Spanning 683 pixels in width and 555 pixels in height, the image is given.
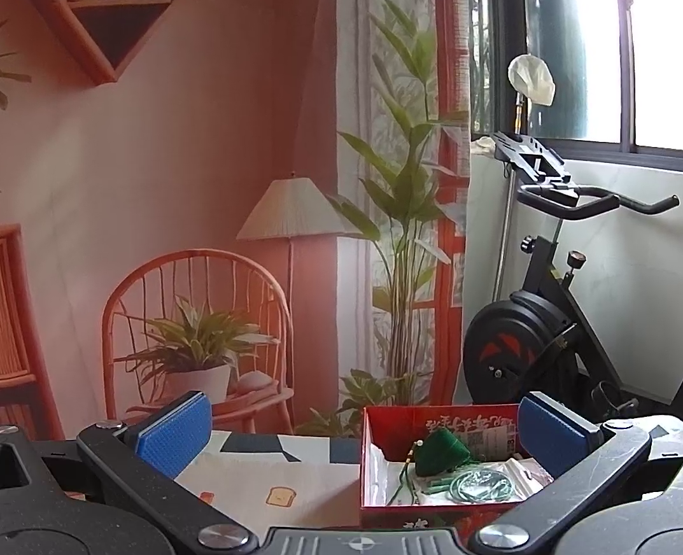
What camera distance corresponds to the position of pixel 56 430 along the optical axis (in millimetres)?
815

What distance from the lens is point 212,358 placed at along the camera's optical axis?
968mm

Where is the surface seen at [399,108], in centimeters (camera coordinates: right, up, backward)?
(13.1, 39.1, -104.8)

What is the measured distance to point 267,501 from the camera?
0.651m

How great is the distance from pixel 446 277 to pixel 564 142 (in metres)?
0.868

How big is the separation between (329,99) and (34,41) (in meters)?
0.621

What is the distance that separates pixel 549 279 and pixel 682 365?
51.3 cm

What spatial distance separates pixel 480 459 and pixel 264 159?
2.244ft

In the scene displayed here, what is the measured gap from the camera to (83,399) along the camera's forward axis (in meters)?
0.842

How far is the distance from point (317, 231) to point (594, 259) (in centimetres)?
99.9

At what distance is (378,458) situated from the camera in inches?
24.23

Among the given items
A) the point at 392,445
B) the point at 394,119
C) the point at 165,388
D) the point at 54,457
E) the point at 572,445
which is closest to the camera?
the point at 54,457

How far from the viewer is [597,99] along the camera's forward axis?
4.907 ft

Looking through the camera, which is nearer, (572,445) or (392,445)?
(572,445)

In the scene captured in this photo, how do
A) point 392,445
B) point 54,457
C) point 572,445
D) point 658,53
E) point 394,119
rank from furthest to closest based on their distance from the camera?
point 658,53 → point 394,119 → point 392,445 → point 572,445 → point 54,457

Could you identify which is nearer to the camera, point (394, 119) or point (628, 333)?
point (394, 119)

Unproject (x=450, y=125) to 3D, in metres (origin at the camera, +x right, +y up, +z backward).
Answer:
(0.269, 0.382, -1.125)

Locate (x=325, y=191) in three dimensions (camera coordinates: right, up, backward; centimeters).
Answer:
(-3.5, 18.4, -100.7)

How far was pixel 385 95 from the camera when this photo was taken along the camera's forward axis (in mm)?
1024

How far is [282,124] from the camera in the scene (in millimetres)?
928

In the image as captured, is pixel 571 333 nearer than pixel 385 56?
No

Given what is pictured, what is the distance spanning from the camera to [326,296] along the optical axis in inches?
42.09

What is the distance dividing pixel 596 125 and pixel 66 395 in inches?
72.16
